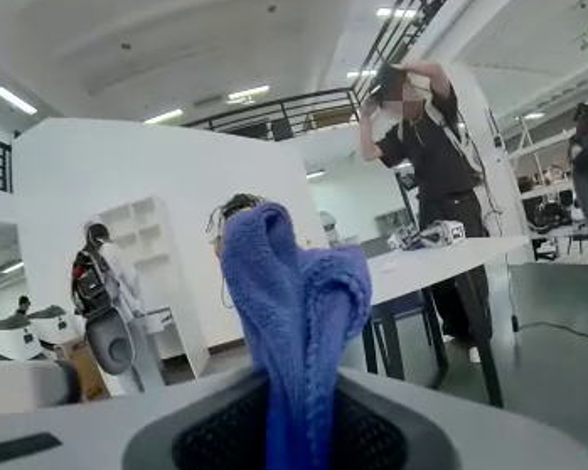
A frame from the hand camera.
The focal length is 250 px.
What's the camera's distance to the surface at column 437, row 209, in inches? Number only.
48.6
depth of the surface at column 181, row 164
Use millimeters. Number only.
2845
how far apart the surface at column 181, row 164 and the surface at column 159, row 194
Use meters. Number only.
0.438
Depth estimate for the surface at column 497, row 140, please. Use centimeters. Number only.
216.5
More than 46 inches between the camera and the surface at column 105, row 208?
Yes.
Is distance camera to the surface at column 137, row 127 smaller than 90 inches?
No.
